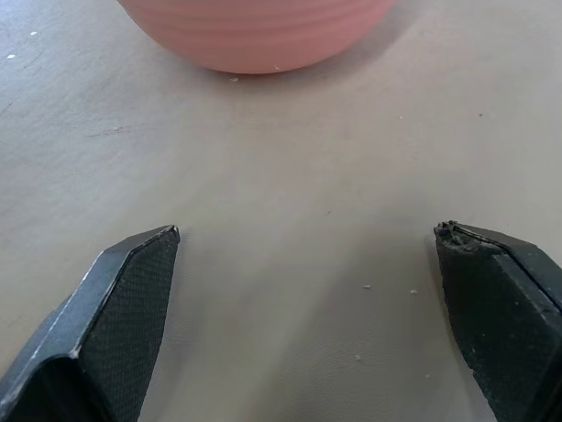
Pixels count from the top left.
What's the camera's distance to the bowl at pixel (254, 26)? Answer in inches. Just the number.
4.2
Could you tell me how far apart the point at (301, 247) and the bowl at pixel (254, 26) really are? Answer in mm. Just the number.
67
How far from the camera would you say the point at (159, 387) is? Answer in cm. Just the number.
8.6
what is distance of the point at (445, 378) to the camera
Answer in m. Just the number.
0.087
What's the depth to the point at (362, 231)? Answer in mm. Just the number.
107
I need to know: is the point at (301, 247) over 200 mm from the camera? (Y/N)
N
